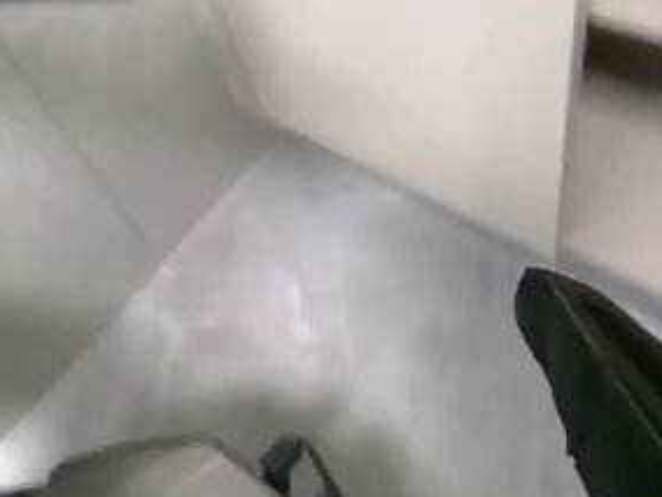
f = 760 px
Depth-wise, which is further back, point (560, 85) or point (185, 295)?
Point (185, 295)
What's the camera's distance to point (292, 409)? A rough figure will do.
88 centimeters
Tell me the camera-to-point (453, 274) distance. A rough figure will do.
93 centimeters
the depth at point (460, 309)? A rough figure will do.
91 centimeters
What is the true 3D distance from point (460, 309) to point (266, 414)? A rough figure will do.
25 centimeters
